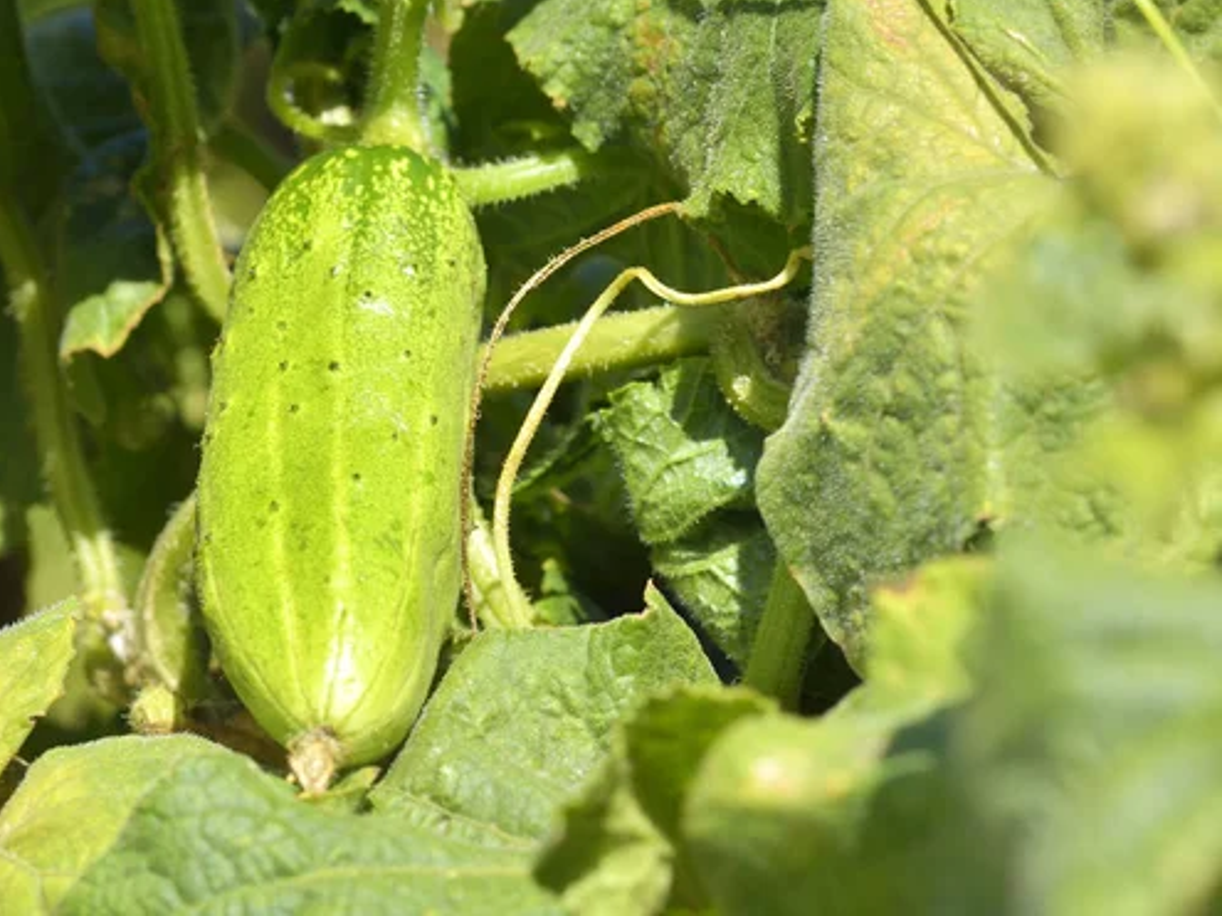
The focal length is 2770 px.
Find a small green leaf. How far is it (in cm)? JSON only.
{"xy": [532, 722], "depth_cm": 50.1}
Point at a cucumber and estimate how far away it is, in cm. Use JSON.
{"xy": [341, 453], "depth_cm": 51.5}
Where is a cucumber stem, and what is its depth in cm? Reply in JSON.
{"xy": [58, 416], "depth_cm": 67.6}
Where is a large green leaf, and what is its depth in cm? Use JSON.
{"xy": [909, 317], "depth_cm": 46.8}
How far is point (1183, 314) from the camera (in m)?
0.34
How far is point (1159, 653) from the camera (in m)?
0.34
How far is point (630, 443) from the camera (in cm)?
56.7
